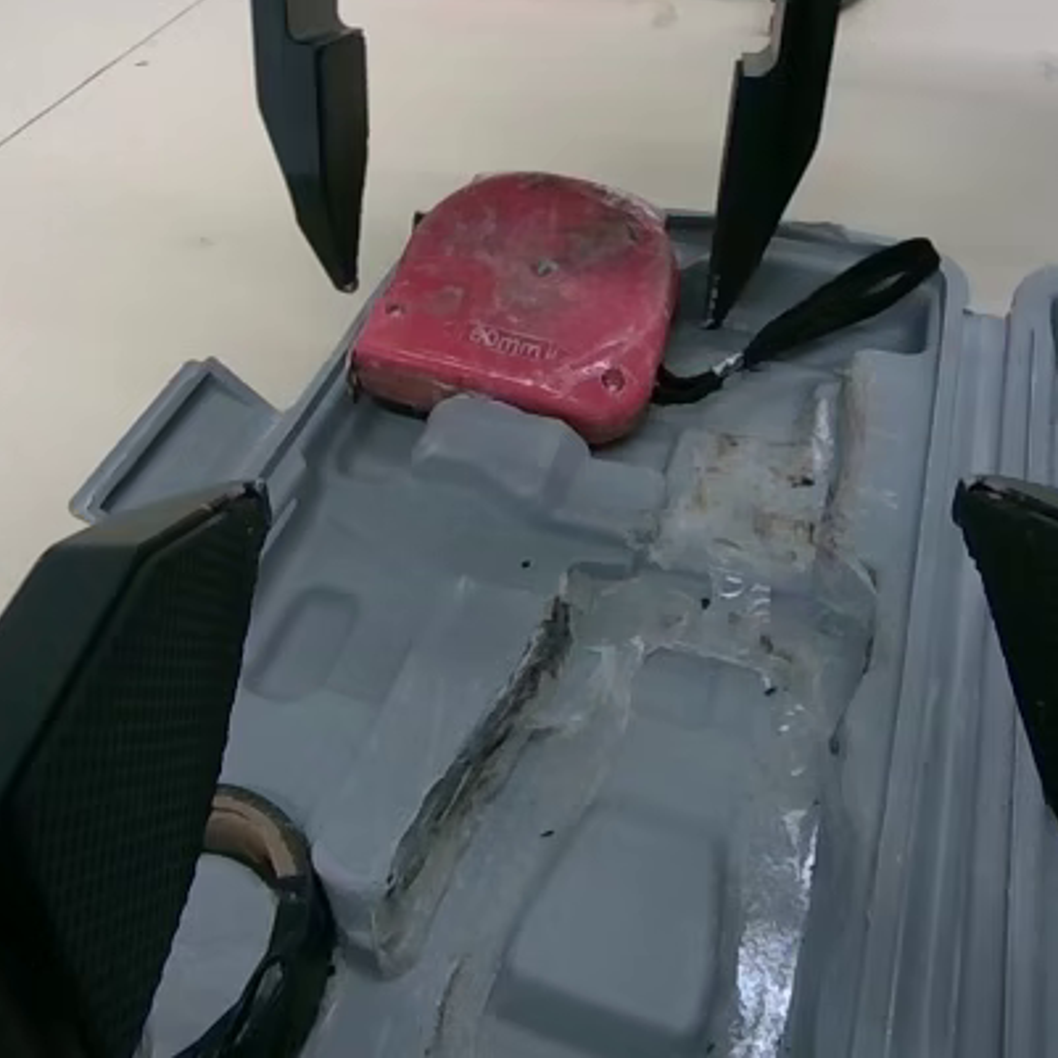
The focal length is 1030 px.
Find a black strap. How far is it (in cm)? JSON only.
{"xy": [816, 299], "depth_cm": 21.2}
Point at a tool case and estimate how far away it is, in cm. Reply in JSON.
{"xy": [618, 901], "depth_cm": 13.9}
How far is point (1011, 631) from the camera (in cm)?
9.3
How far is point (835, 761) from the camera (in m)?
0.148
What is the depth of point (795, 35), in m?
0.177
